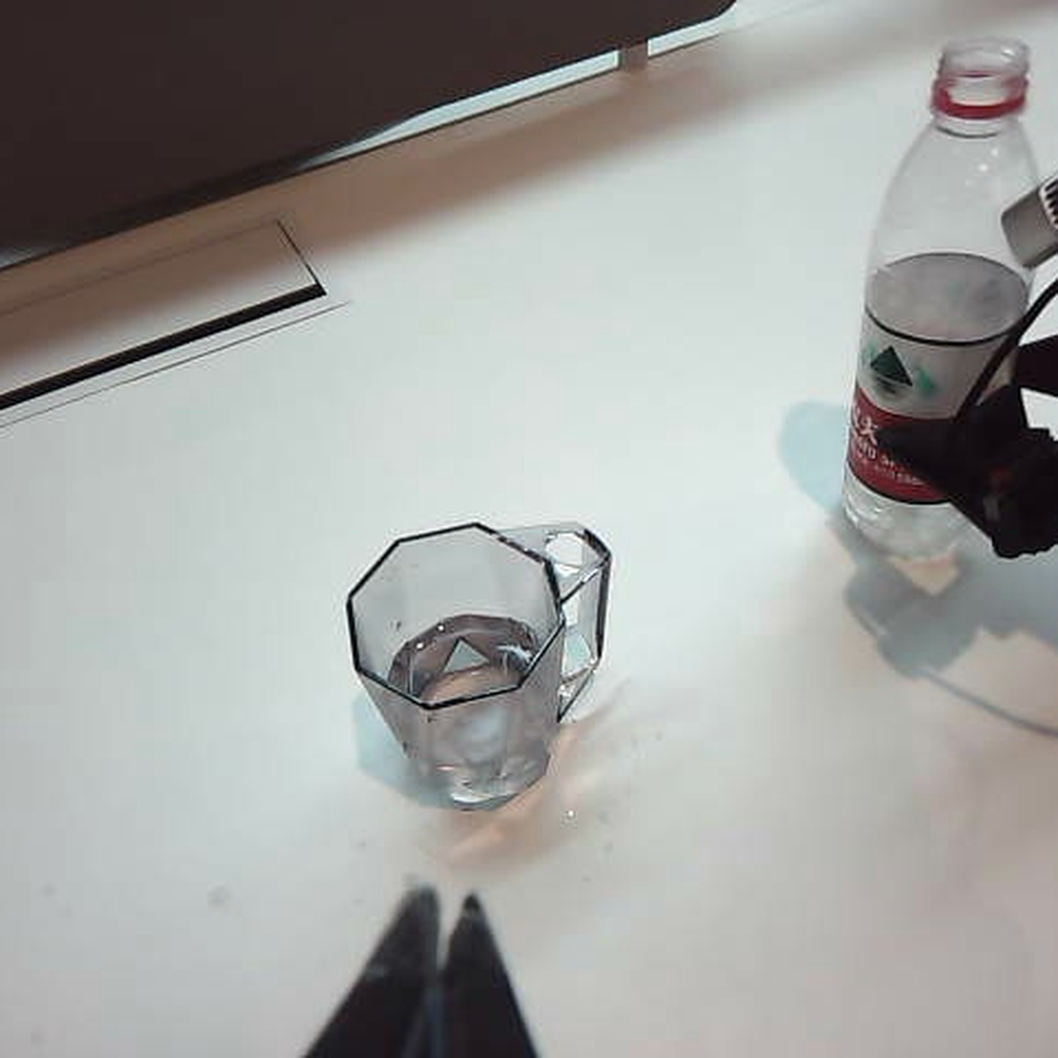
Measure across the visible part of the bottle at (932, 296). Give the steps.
Real size ≈ 5.8 cm
Endpoints: (868, 289), (1023, 307)
Apparent size = √((1023 - 868)² + (307 - 289)²) = 156 px
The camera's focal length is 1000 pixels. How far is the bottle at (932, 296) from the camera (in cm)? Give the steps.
Depth = focal length · real size / apparent size = 1000 · 5.8 / 156 = 37.2 cm
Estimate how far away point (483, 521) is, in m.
0.522
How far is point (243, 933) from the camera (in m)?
0.397
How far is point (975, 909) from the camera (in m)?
0.389
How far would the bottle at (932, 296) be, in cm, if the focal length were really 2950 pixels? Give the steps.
Depth = focal length · real size / apparent size = 2950 · 5.8 / 156 = 109.7 cm
